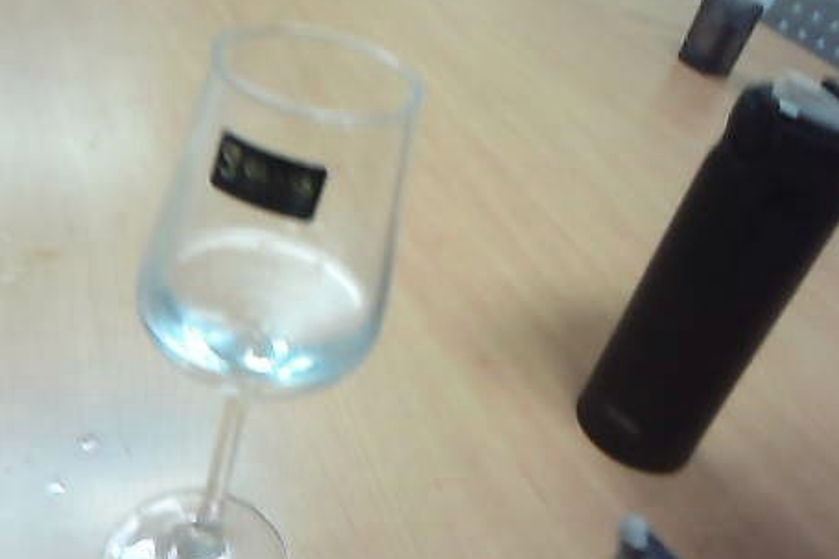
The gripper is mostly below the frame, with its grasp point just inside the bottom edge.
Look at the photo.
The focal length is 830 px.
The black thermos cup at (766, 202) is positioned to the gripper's right.
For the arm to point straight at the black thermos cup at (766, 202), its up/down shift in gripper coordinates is 9.6 centimetres down.
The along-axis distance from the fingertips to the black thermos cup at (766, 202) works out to 25.2 centimetres.
